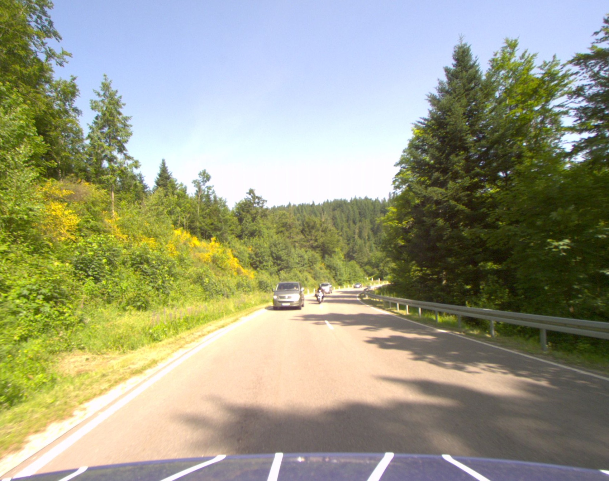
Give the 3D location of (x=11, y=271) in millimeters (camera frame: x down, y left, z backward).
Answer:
(924, 9140, -9394)

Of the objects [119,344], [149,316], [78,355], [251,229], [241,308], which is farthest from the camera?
[251,229]

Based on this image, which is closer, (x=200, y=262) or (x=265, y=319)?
(x=265, y=319)

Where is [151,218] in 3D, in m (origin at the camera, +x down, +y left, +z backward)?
(-1.55, 10.89, -22.58)

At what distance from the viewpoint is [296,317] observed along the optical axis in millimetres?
17105

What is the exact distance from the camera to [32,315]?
7688mm

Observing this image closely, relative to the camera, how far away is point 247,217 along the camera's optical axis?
76628 millimetres

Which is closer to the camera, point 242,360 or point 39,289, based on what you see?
point 242,360

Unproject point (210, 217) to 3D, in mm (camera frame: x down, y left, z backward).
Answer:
(-5022, 22020, -74773)

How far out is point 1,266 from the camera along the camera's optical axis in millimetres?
9557

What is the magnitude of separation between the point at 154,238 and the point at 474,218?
80.6ft

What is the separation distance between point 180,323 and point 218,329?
8.77ft

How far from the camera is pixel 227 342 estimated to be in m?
9.47

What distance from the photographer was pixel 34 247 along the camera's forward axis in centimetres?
1145

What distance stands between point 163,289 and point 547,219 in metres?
16.8

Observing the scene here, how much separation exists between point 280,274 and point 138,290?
50.6 meters

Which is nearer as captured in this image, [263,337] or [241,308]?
[263,337]

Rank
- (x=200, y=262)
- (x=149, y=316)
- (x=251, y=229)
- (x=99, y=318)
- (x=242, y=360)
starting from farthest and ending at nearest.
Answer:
(x=251, y=229), (x=200, y=262), (x=149, y=316), (x=99, y=318), (x=242, y=360)

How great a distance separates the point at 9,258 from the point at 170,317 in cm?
551

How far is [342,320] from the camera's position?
1522 cm

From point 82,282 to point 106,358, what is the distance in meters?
4.83

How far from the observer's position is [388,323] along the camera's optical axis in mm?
14153

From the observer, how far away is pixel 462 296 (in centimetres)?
2270
